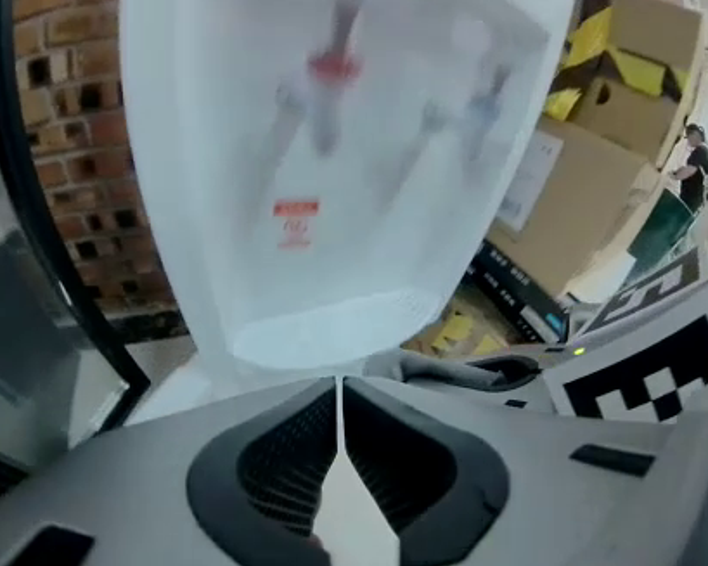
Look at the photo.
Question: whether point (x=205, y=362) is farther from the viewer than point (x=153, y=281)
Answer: no

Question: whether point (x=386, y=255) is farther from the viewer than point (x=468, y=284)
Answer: no

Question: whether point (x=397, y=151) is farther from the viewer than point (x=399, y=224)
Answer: no

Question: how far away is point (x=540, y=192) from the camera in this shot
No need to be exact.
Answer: approx. 295 mm

